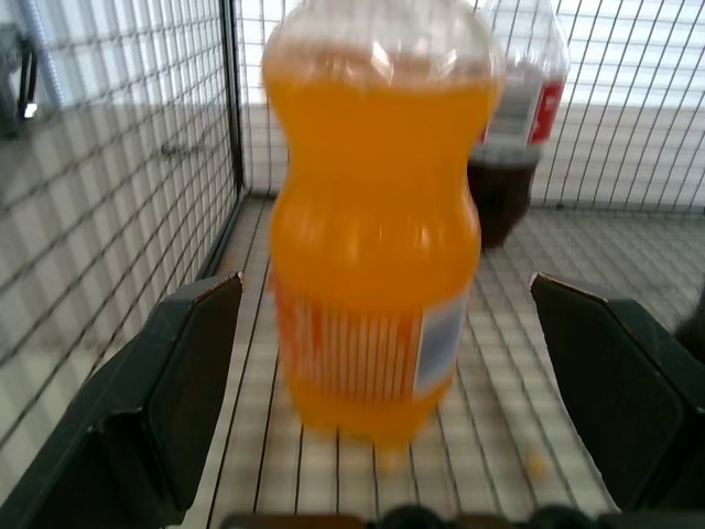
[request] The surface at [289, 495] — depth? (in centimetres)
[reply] 14.0
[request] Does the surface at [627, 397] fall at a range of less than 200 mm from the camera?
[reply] Yes.
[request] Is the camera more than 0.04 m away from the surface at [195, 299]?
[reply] Yes.
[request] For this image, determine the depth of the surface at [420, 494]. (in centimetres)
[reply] 14.2
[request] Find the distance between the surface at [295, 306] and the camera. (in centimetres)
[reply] 12.3
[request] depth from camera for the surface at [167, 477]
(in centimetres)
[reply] 6.4
